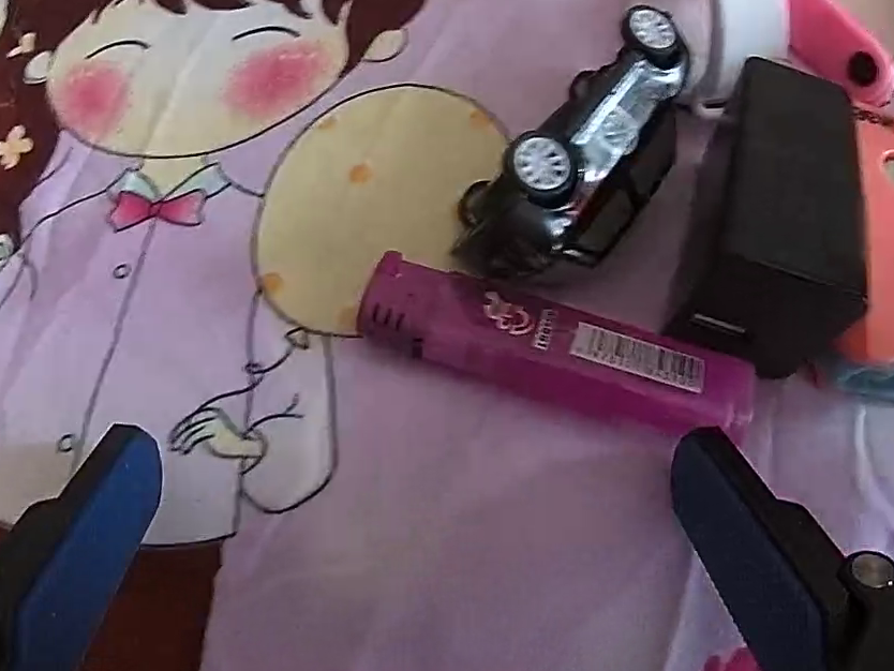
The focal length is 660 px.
Which direction, left or right, must x grow across the image so that the black toy car gets a smaller x than the black box-shaped charger? right
If I put my fingers on the right side of the purple lighter, from the camera's view, are they between the purple lighter and the black box-shaped charger? yes
